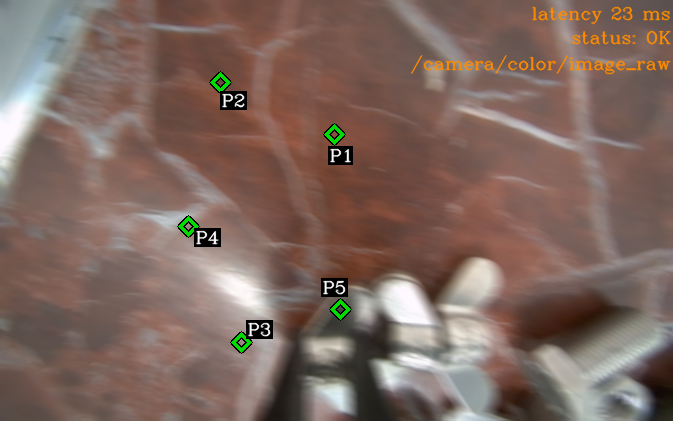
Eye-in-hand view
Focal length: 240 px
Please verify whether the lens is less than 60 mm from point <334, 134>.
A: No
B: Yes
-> A
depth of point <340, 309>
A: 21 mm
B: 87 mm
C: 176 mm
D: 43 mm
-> B
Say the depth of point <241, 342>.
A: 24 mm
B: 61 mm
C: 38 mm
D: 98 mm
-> D
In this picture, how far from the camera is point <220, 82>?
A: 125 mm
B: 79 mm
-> B
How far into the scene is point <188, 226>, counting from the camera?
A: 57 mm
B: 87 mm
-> B
